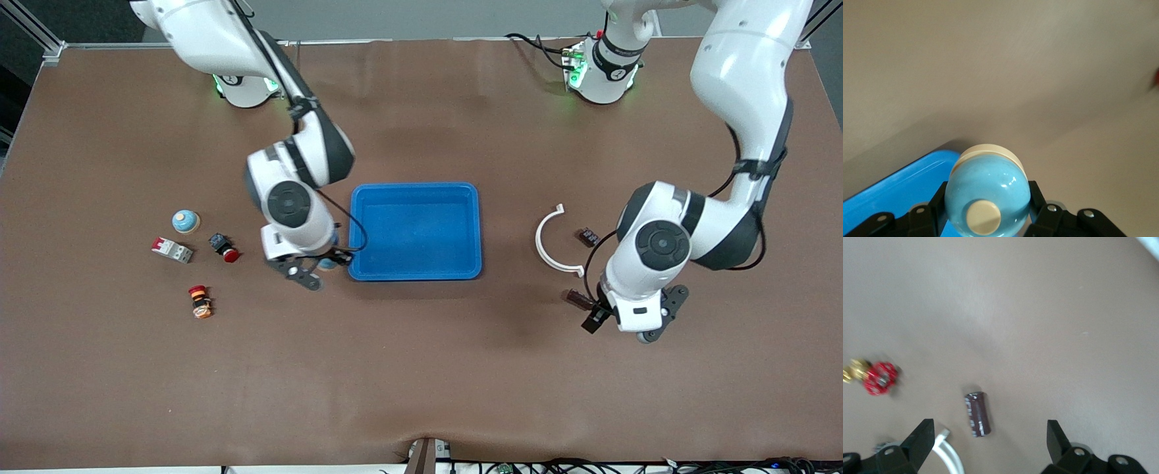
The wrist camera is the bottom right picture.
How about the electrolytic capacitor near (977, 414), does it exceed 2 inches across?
No
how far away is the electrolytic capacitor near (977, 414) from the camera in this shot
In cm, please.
28 centimeters
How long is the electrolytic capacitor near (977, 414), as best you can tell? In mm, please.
64 millimeters
